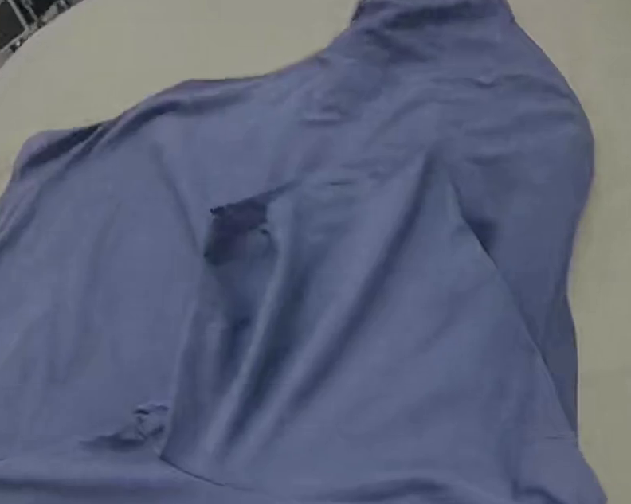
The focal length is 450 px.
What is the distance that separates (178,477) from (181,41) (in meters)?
0.561

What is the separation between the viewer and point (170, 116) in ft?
1.525

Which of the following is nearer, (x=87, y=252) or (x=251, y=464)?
(x=251, y=464)

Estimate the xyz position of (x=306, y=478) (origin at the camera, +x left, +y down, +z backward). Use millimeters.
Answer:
(10, 109, -208)

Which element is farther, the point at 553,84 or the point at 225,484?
the point at 553,84

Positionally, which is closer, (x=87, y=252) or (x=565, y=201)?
(x=565, y=201)

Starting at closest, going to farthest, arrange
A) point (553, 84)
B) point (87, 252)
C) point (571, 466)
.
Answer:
point (571, 466) → point (553, 84) → point (87, 252)

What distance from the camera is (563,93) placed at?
29.4 centimetres

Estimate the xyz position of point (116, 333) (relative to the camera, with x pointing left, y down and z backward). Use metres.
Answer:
(0.149, 0.051, -0.320)

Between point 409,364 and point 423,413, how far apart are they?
0.028 m

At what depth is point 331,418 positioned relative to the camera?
22.1 cm

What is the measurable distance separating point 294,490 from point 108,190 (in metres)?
0.347

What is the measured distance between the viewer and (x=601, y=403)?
0.176 meters

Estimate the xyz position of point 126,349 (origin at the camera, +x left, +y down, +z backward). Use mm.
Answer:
(136, 61, -305)

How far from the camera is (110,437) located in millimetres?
267

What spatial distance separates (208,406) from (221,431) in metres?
0.019

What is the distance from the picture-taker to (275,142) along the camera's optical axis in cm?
36.6

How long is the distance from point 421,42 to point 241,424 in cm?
33.8

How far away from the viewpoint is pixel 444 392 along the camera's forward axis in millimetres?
205

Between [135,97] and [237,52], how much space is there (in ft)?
0.467

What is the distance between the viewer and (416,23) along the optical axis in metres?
0.391

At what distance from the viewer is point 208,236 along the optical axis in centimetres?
32.4

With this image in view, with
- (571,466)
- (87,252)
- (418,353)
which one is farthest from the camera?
(87,252)
